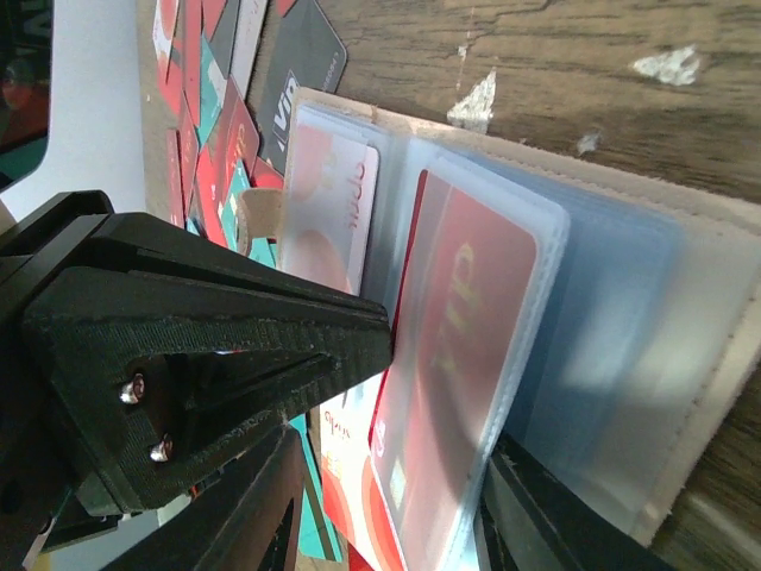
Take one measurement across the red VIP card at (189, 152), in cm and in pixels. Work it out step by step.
Physical span ≈ 7.6 cm
Opposite edges: (189, 106), (189, 211)
Span in pixels = 211 - 106 = 105 px
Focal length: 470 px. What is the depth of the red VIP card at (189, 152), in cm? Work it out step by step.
Distance = focal length × physical span / span in pixels = 470 × 7.6 / 105 = 34.0 cm
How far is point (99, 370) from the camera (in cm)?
9.7
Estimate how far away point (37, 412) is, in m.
0.093
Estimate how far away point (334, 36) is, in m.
0.152
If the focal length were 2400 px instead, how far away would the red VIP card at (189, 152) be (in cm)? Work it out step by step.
Distance = focal length × physical span / span in pixels = 2400 × 7.6 / 105 = 173.7 cm
